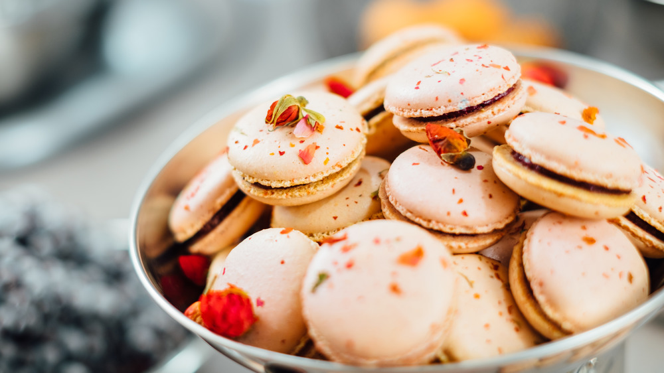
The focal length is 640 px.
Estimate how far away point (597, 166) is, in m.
0.192
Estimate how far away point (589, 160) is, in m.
0.192
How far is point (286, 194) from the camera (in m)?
0.231
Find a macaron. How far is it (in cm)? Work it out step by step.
Position in the image: (380, 295)
Edges: (307, 324), (451, 266)
Span in the image = sqrt((451 - 307)**2 + (324 - 266)**2) = 155 px
True span ~ 4.4 cm
Distance = focal length * true span / span in the image = 640 * 4.4 / 155 = 18.2 cm
